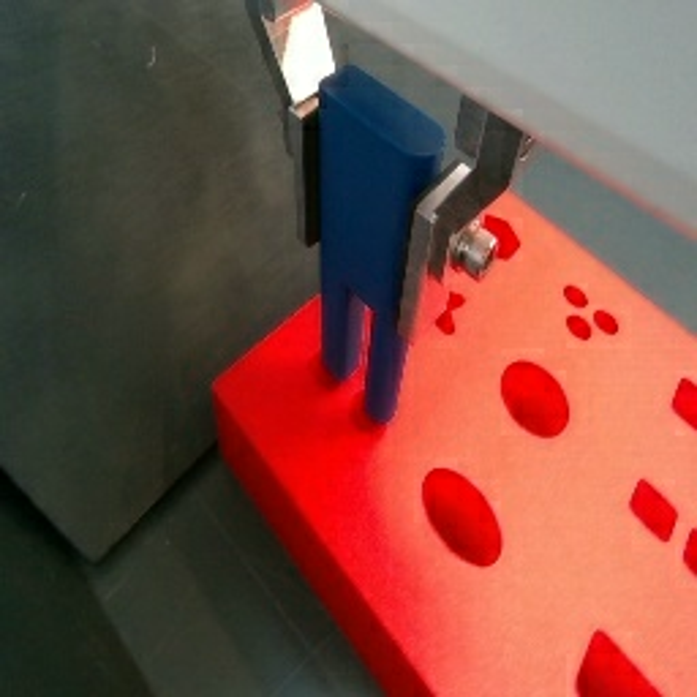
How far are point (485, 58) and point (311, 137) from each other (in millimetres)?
69

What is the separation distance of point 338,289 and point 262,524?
10.9cm

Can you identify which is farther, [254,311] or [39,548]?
[254,311]

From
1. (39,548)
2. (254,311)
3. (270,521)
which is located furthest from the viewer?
(254,311)

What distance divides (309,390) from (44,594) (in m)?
0.12

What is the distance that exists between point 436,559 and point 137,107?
201 millimetres

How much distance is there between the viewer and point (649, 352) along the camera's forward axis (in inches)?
9.56

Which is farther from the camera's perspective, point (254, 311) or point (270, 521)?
point (254, 311)

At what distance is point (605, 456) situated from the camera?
8.04 inches

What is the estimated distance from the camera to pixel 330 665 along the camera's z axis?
19.0 centimetres

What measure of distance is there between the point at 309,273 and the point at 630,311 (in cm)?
19.7

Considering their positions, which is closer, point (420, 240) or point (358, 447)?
point (420, 240)

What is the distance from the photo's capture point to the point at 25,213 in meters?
0.17

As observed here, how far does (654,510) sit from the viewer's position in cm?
20.1

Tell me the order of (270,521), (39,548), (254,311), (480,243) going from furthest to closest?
1. (254,311)
2. (270,521)
3. (39,548)
4. (480,243)

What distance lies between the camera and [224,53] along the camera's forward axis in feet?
0.74

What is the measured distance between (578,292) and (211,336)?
0.22m

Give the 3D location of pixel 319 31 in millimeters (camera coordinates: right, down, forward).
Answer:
(-6, -73, 128)

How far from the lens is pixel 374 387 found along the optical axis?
0.17 m

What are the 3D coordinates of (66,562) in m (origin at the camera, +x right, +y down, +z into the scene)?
(-0.122, 0.070, 0.188)

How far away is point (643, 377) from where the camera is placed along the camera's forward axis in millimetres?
233

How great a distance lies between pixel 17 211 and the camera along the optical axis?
17.0cm

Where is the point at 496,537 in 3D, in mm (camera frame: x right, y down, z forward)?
(66, 59, 180)
